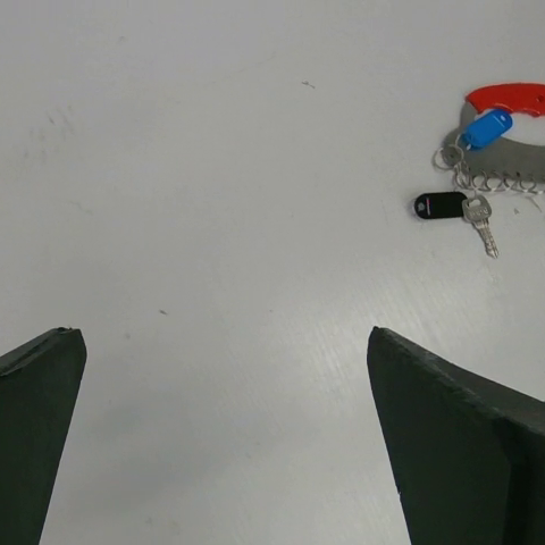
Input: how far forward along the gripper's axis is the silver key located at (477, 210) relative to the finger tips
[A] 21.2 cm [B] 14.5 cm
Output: [A] 21.2 cm
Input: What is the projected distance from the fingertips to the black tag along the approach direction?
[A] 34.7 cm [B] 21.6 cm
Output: [B] 21.6 cm
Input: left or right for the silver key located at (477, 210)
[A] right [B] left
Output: [A] right
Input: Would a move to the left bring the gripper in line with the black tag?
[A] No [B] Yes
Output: [A] No
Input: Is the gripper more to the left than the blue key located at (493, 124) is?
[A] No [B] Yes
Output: [B] Yes
